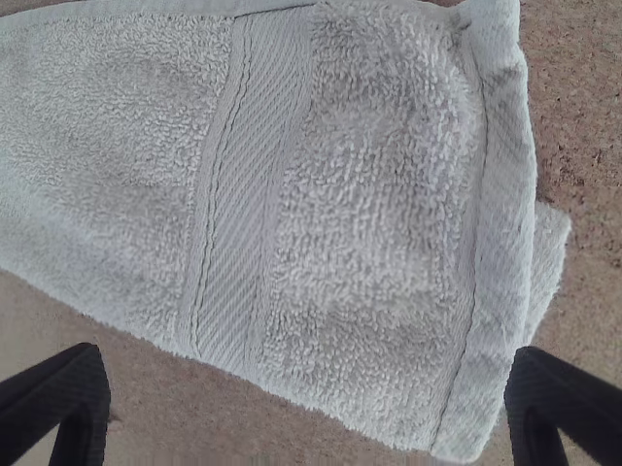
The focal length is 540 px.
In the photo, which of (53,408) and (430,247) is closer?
(53,408)

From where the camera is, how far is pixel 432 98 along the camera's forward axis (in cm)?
12.8

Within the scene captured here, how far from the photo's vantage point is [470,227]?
0.133 m

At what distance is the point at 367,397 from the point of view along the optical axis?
5.97 inches

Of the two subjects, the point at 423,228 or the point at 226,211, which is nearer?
the point at 423,228

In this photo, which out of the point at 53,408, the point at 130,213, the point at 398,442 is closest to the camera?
the point at 53,408

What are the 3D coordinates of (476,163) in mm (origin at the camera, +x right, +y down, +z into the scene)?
(40, -21, 130)

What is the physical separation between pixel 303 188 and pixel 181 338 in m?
0.069

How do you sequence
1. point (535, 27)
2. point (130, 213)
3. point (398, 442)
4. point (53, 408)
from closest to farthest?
point (53, 408) → point (535, 27) → point (398, 442) → point (130, 213)

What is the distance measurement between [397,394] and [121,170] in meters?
0.116

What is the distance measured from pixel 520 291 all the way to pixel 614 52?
7.0 cm

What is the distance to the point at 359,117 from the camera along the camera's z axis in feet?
0.455

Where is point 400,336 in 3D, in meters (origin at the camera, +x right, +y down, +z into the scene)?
(0.023, 0.025, 0.146)

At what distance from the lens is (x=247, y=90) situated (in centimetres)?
14.9

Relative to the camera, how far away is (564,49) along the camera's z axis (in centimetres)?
11.6

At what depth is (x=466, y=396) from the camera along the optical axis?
14.1 cm

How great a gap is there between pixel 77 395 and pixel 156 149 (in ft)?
0.329

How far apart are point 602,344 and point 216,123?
13.1 centimetres

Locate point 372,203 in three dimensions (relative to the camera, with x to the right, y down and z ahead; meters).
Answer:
(0.014, -0.011, 0.141)

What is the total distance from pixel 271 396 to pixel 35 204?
0.402 ft

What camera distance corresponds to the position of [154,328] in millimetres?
177

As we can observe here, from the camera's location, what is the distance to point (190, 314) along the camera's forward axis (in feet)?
0.558

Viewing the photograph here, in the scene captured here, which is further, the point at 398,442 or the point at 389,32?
the point at 398,442
